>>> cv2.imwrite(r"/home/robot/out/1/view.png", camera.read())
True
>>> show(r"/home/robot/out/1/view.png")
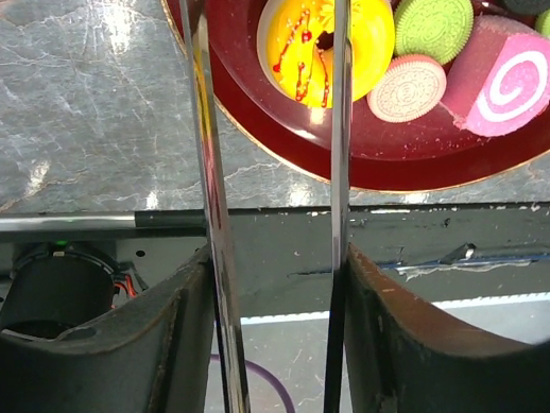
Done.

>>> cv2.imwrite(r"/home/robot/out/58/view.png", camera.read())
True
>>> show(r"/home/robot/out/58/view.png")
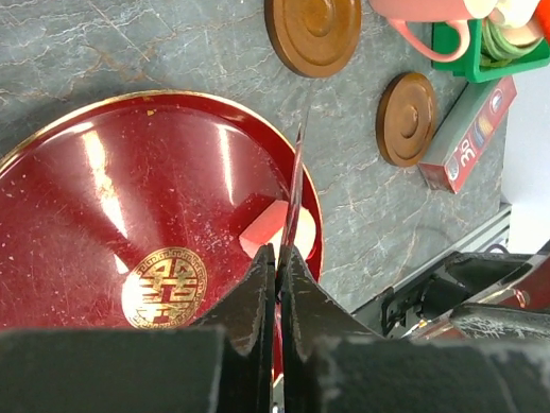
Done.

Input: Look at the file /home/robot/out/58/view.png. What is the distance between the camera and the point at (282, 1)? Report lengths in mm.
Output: Approximately 329 millimetres
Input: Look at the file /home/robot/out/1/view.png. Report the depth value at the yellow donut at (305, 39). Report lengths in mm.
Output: Approximately 187 millimetres
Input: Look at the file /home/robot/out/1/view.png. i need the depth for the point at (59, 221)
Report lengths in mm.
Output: Approximately 274 millimetres
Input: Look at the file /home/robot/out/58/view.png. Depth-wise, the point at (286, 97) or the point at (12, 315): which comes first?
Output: The point at (12, 315)
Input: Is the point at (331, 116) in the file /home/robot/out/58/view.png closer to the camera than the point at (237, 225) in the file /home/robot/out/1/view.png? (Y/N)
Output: N
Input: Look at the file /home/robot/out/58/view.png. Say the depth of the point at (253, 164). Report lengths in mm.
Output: Approximately 352 millimetres
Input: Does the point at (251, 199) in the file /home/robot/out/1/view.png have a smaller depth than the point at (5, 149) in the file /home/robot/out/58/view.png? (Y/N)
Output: N
